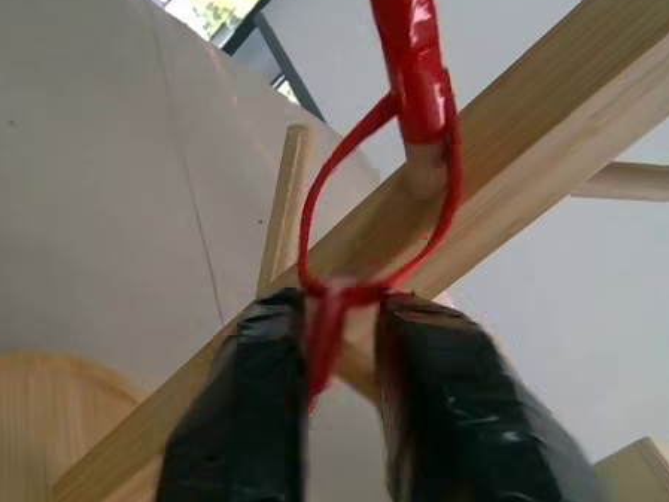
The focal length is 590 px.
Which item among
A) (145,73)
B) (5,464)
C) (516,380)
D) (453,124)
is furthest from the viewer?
(145,73)

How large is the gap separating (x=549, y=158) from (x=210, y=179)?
0.348 metres

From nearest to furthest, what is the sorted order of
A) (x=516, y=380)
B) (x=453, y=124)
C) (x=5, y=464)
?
(x=516, y=380) → (x=453, y=124) → (x=5, y=464)

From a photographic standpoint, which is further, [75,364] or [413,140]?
[75,364]

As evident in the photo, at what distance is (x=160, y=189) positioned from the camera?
0.365 m

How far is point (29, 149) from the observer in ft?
0.943

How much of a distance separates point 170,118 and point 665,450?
0.402m

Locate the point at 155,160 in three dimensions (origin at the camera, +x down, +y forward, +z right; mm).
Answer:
(-61, 384, -119)

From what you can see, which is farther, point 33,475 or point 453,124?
point 33,475

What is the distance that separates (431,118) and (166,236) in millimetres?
267

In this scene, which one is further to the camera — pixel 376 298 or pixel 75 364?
pixel 75 364

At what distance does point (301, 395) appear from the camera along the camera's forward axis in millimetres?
70

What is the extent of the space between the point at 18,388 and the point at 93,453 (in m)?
0.047

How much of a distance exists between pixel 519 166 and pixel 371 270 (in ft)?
0.109

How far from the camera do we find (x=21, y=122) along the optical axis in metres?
0.296

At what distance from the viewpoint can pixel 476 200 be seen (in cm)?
11.0

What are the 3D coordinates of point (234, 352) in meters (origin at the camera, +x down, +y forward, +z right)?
(0.013, 0.077, -0.013)

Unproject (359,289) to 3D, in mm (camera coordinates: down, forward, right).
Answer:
(7, 113, 5)

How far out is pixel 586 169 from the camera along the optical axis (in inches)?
4.59

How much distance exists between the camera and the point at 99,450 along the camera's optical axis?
16.9 centimetres

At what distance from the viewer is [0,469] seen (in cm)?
17.3

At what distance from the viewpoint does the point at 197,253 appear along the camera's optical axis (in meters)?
0.355

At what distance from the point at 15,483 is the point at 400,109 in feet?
0.542
